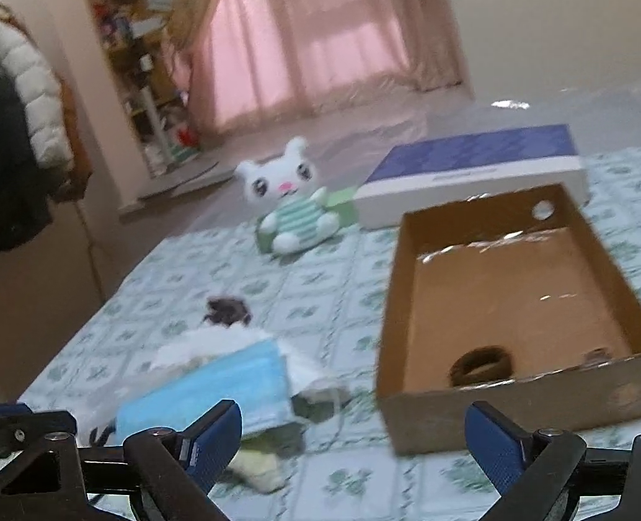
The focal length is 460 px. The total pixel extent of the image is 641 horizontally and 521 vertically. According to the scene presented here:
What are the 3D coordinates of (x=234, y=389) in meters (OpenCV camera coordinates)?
(-0.075, 0.109, 0.383)

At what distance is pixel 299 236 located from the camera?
0.735 metres

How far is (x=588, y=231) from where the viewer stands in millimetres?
432

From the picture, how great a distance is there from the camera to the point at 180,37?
1739 mm

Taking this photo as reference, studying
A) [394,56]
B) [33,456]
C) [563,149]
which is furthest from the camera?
[394,56]

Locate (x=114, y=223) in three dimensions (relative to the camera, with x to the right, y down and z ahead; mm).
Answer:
(-892, -171, 1881)

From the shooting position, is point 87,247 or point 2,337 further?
point 87,247

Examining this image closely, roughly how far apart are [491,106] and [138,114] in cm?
156.3

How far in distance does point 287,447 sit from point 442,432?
141mm

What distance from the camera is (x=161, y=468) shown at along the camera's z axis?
7.7 centimetres

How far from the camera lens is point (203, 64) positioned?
7.422 ft

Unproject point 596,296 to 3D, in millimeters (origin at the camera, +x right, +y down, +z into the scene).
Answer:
(279, 32, 412)

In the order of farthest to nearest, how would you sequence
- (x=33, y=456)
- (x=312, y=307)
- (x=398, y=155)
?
(x=398, y=155) > (x=312, y=307) > (x=33, y=456)

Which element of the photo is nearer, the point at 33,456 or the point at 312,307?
the point at 33,456

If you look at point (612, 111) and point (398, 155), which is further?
point (612, 111)

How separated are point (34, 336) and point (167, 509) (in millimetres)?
1765

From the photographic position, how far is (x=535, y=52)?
1.268 metres

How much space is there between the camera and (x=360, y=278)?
0.616 meters

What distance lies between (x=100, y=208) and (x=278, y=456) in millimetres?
1735

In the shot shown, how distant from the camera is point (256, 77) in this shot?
2.268 meters

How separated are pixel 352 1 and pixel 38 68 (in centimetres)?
149.6

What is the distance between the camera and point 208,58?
7.381ft

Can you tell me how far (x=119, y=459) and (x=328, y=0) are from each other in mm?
2330
